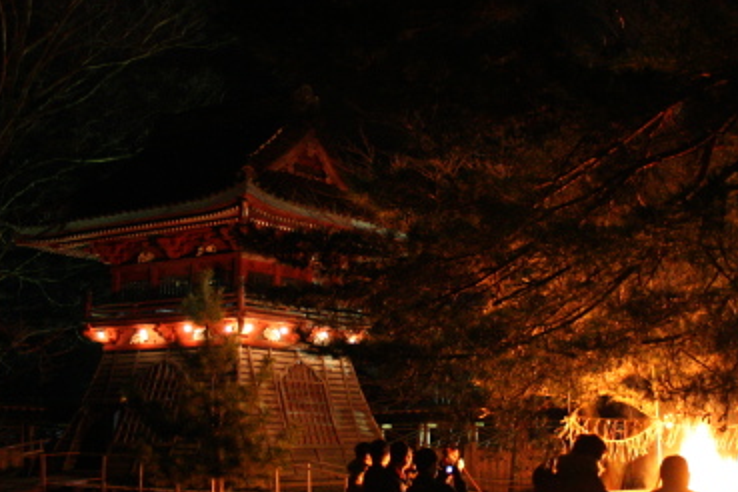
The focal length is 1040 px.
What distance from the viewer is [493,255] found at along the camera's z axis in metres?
8.43

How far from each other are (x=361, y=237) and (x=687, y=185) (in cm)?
299

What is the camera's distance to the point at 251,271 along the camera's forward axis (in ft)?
83.1

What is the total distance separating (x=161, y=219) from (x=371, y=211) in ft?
52.0

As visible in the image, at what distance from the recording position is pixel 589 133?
8369 millimetres

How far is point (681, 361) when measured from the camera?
8934mm

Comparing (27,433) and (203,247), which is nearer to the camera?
(203,247)

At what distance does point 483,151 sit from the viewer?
31.1 ft

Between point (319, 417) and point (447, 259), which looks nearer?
point (447, 259)

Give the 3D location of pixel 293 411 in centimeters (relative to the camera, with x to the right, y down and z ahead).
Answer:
(-184, 401, 2547)

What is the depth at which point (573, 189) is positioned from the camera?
900cm

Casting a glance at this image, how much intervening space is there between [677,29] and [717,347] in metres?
3.22

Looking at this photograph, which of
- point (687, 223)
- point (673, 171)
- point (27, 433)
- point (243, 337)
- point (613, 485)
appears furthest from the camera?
point (27, 433)

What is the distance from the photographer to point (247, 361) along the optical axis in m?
25.2

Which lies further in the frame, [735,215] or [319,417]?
[319,417]

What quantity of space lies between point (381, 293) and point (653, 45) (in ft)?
11.5

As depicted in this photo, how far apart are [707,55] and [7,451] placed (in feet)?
75.2

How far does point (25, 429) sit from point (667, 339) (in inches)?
1027

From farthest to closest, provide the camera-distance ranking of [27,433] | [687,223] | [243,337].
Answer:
[27,433], [243,337], [687,223]

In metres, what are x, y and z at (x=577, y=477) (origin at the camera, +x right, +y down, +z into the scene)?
(1.44, 1.60, 7.16)

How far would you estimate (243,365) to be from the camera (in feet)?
82.9

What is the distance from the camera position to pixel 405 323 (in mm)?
8947

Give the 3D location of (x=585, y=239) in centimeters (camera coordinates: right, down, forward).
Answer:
(162, -5, 775)
